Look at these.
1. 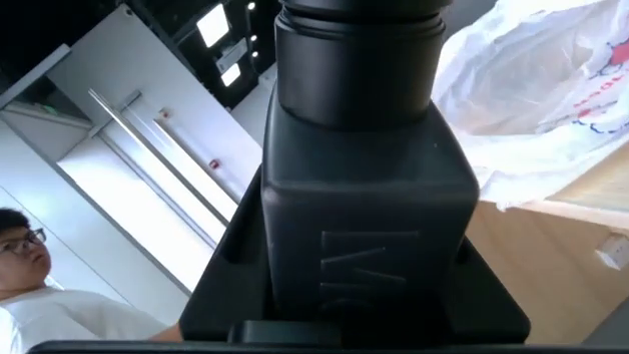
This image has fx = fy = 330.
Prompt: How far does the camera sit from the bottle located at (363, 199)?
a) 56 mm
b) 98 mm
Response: a)

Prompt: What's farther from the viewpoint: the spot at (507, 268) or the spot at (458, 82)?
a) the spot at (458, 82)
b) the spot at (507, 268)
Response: b)

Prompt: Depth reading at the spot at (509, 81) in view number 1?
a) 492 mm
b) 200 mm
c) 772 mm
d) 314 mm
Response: a)

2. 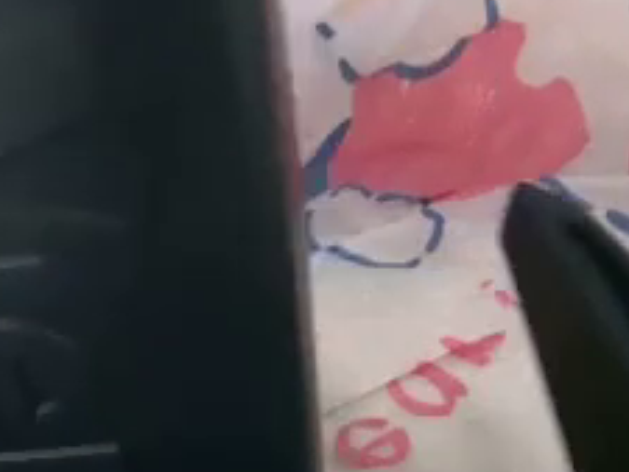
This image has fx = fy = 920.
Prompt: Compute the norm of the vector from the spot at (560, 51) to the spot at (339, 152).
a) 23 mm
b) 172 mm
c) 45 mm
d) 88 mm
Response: c)

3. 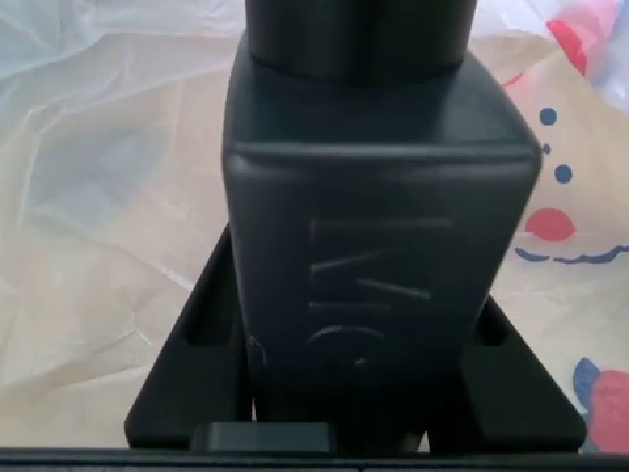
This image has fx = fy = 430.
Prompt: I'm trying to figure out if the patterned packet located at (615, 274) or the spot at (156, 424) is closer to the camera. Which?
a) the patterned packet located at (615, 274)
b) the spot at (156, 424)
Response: b)

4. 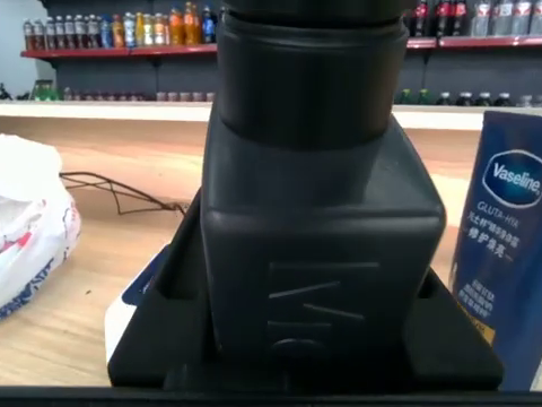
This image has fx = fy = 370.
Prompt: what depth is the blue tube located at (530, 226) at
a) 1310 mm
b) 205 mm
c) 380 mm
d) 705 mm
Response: b)

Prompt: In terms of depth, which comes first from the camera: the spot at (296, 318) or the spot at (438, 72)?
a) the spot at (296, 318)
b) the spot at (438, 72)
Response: a)

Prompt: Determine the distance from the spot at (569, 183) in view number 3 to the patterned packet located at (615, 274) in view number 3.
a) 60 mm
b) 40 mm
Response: b)

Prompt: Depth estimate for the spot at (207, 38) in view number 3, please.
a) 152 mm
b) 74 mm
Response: a)

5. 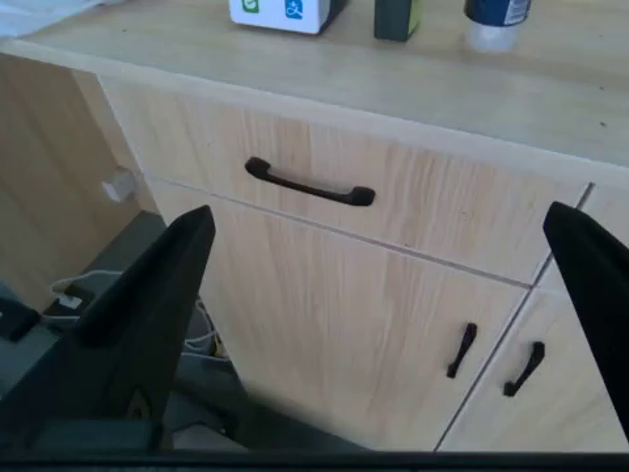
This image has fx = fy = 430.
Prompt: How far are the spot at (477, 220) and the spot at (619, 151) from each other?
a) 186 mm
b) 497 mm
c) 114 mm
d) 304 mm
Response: c)

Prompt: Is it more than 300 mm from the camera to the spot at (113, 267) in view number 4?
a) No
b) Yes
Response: b)

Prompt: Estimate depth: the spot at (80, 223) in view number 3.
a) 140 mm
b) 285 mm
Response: a)

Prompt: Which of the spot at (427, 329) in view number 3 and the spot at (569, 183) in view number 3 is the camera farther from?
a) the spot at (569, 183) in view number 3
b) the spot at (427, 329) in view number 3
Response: a)

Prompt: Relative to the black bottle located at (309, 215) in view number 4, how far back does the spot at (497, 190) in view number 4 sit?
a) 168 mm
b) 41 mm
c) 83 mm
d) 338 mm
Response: a)

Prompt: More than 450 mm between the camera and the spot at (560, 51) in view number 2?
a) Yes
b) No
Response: b)

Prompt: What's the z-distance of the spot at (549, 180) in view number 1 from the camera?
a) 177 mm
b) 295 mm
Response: b)

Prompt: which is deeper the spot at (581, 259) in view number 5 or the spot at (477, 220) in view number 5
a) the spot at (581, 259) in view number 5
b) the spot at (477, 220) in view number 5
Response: b)

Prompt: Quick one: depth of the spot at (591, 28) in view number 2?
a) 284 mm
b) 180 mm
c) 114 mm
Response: b)

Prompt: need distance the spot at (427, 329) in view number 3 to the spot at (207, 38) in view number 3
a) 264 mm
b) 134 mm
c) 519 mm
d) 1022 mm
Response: b)

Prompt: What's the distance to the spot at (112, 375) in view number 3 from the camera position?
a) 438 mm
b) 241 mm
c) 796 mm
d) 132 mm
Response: d)

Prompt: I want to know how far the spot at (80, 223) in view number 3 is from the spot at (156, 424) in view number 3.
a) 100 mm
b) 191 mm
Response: a)

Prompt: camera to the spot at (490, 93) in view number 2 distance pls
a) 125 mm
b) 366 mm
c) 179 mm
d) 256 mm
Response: c)

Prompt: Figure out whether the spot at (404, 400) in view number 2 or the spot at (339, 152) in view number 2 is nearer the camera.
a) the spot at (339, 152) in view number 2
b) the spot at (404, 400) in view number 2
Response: b)

